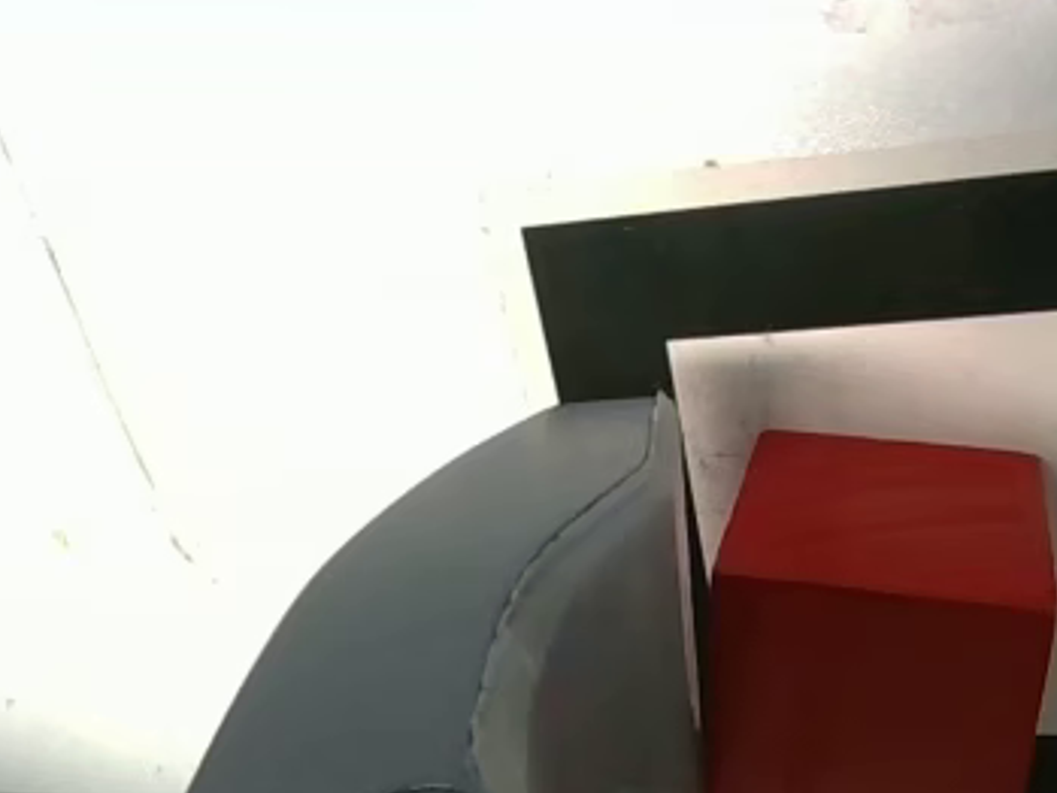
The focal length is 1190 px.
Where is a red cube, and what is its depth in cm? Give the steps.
Pixel: (885, 576)
Opposite edges: (714, 630), (1045, 662)
Size in the image = √((1045 - 714)² + (662 - 630)²) = 333 px
Physical size ≈ 3.8 cm
Distance = focal length · physical size / size in the image = 1190 · 3.8 / 333 = 13.6 cm
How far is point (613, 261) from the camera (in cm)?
16.6
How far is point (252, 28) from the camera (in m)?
0.16
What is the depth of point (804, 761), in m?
0.14
